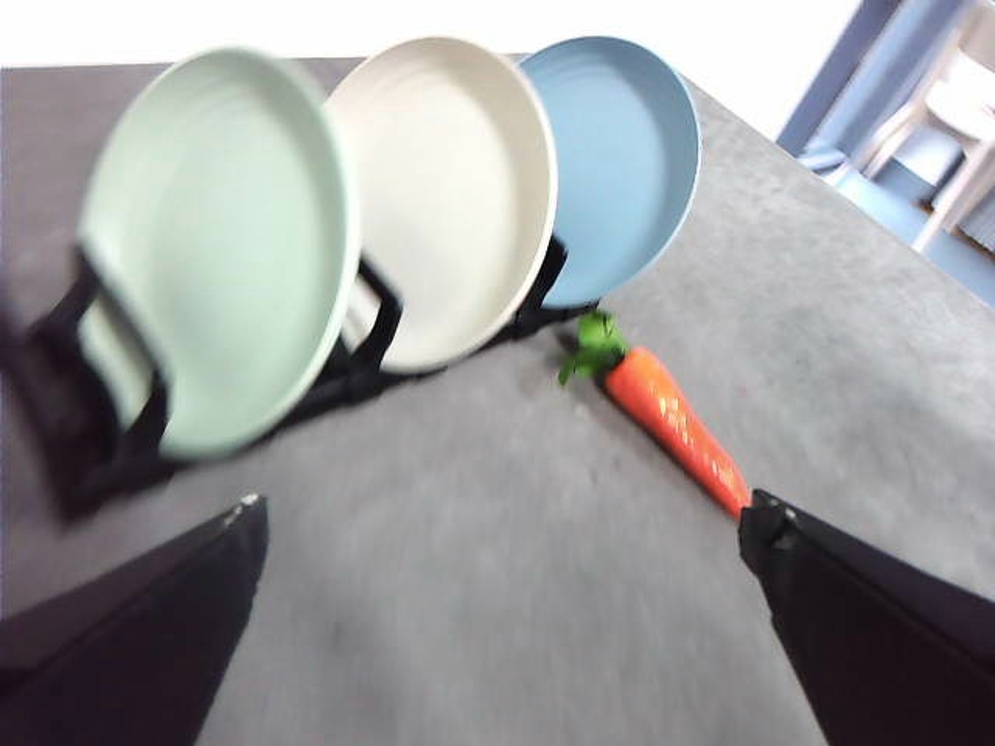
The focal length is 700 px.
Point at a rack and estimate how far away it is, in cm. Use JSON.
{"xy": [92, 453], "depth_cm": 35.2}
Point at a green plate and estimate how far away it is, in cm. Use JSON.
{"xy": [218, 249], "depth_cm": 38.3}
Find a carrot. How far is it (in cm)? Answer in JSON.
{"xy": [673, 425], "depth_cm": 48.8}
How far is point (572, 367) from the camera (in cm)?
52.4
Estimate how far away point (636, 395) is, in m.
0.499
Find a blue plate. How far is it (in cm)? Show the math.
Position in the image: (622, 154)
Opposite edges: (604, 37), (628, 280)
Size in pixels = sqrt((628 - 604)^2 + (280 - 37)^2) = 244 px
True size ≈ 18.0 cm
Depth = focal length * true size / size in pixels = 700 * 18.0 / 244 = 51.6 cm
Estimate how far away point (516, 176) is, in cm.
41.4
